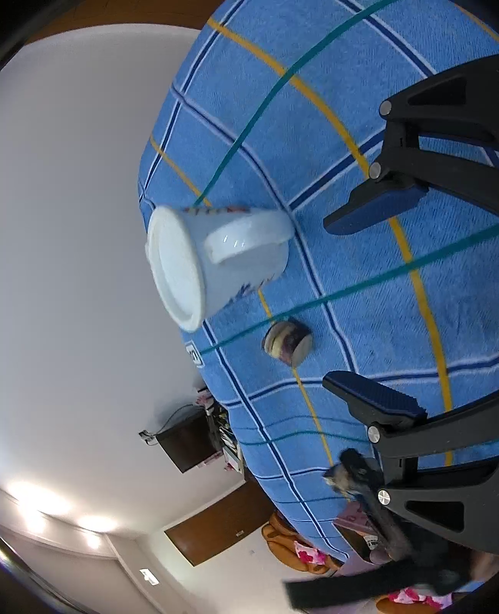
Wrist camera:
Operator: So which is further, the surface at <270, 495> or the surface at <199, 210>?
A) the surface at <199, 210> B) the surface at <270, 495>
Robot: B) the surface at <270, 495>
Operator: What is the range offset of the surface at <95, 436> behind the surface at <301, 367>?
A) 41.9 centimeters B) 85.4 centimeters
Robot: B) 85.4 centimeters
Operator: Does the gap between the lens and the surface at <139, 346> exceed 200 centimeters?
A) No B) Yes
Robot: A) No
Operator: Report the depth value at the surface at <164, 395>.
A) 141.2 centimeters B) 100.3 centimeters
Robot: A) 141.2 centimeters
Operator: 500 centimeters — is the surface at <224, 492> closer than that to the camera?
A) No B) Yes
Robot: B) Yes
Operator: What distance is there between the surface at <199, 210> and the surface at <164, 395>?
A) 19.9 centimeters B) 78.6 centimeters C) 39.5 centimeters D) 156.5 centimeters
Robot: D) 156.5 centimeters
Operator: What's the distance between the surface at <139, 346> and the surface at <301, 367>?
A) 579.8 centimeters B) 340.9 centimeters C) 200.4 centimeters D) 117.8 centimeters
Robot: D) 117.8 centimeters
